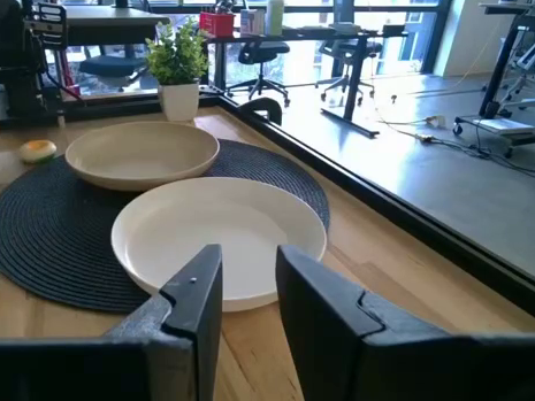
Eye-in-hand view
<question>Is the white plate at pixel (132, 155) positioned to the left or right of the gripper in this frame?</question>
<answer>Left.</answer>
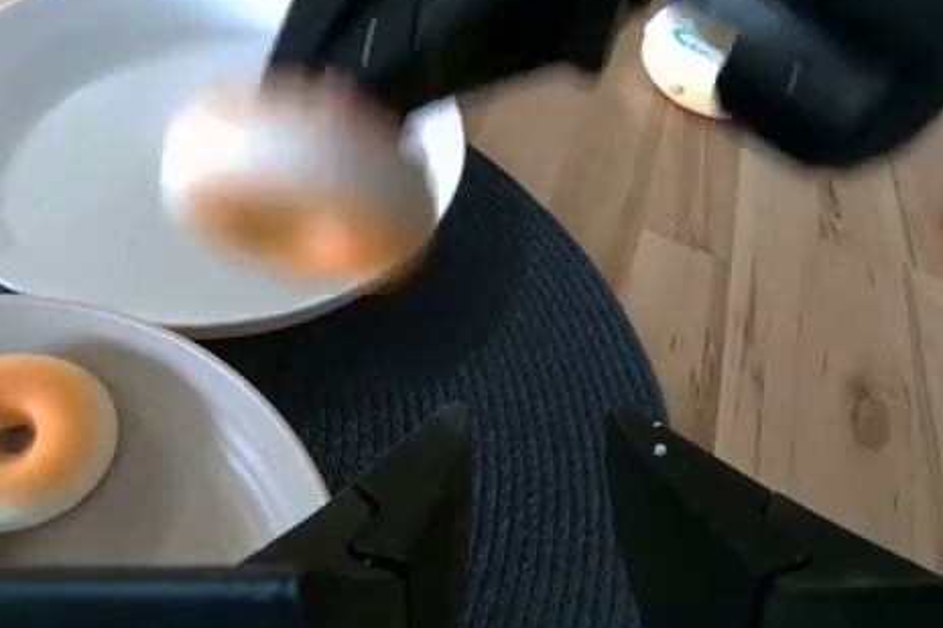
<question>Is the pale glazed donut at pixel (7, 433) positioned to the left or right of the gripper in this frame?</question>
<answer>Left.</answer>
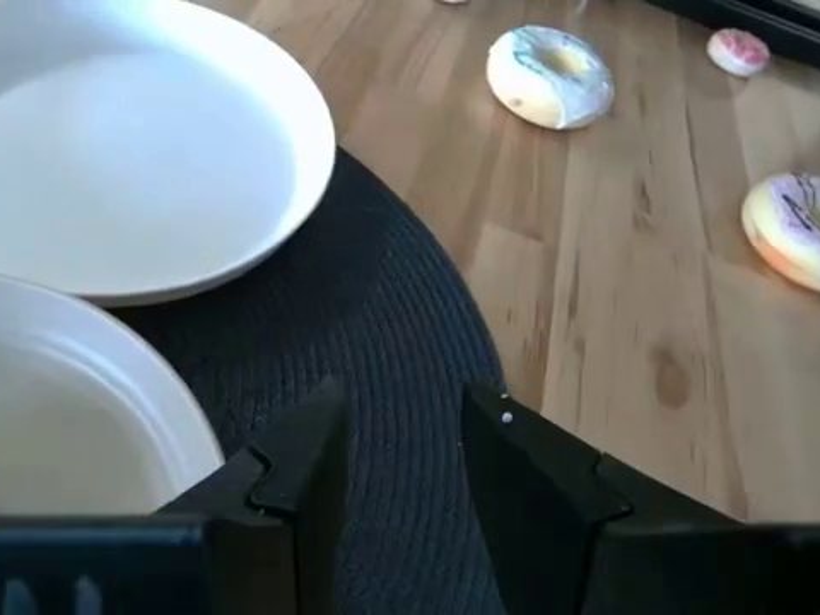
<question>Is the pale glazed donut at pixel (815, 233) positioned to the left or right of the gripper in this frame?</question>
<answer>Right.</answer>
